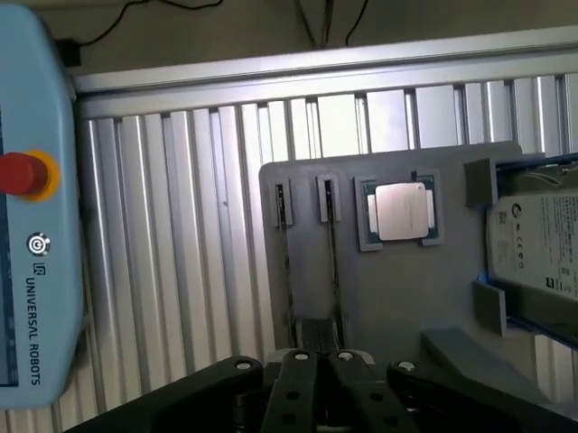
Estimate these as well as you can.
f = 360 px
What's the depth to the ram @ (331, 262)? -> Its depth is about 28.1 cm.
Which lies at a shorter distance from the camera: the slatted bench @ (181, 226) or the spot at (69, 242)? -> Pretty sure it's the spot at (69, 242).
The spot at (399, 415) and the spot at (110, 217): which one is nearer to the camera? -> The spot at (399, 415) is nearer.
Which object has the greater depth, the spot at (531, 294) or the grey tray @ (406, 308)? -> It's the grey tray @ (406, 308).
